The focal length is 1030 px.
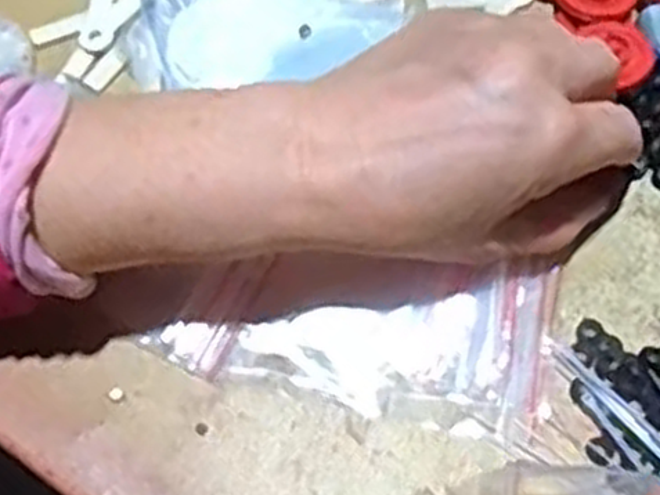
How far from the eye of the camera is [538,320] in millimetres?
380

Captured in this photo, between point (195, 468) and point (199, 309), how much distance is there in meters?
0.058

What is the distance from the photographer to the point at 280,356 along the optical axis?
14.76 inches

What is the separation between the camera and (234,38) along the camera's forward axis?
0.431m

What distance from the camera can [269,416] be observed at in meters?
0.366

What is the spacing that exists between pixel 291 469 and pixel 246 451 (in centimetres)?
1.7

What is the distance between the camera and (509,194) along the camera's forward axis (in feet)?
1.085

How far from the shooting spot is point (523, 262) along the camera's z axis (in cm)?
38.5

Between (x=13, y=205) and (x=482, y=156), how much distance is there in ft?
0.471

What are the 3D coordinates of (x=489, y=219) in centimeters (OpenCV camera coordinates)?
(5.2, -0.9, 33.7)

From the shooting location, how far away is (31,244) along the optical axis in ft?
1.038

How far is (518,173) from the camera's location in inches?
12.83

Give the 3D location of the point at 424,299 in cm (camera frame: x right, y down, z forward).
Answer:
(3.5, 1.9, 38.1)

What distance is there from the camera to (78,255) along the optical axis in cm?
32.5

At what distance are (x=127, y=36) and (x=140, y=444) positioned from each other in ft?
0.562

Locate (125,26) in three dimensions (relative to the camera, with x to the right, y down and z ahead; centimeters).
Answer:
(-8.5, -9.1, 43.2)

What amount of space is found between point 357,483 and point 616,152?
0.142 metres

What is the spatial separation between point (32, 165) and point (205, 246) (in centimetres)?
5.8
